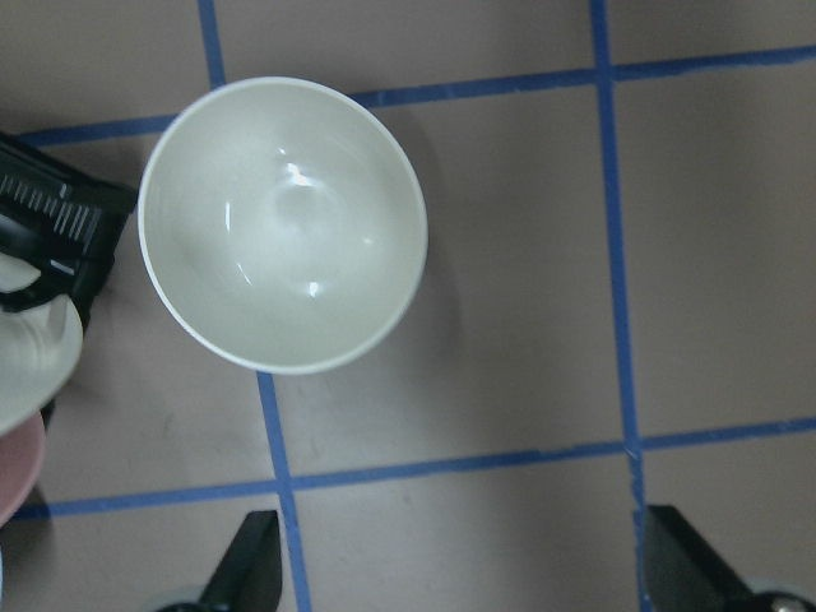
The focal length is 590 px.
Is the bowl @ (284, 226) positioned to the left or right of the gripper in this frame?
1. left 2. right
1

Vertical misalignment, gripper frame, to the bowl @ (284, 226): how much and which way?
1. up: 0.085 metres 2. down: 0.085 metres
1

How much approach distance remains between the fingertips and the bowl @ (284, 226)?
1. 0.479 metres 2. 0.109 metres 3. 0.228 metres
3

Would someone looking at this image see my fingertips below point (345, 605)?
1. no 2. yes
1

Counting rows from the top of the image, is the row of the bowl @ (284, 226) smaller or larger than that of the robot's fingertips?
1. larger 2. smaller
2

